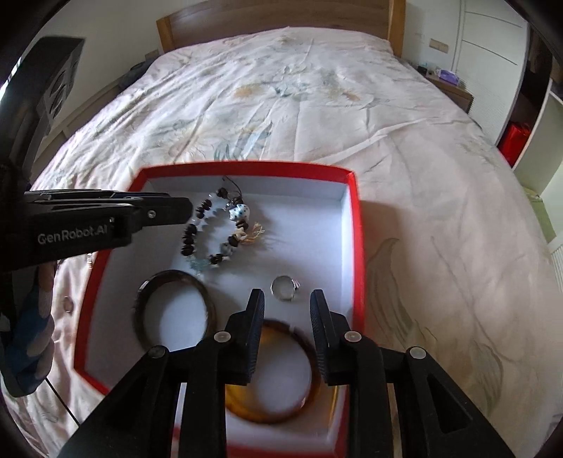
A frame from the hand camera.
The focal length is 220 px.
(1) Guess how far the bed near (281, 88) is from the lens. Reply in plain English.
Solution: I'd estimate 35.5 cm.
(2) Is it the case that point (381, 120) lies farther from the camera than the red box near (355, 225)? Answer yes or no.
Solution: yes
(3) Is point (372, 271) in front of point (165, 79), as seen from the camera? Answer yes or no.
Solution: yes
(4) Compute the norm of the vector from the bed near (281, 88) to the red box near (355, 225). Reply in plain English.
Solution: Looks like 36.5 cm.
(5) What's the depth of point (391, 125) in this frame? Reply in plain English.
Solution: Depth: 24.4 cm.
